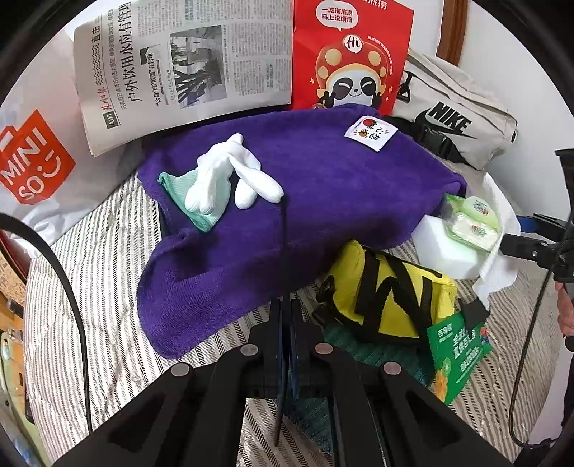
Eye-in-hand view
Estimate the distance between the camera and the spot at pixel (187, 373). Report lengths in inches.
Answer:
2.4 inches
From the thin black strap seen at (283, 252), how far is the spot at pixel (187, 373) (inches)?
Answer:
3.5 inches
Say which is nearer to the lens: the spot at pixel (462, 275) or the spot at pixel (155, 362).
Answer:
the spot at pixel (155, 362)
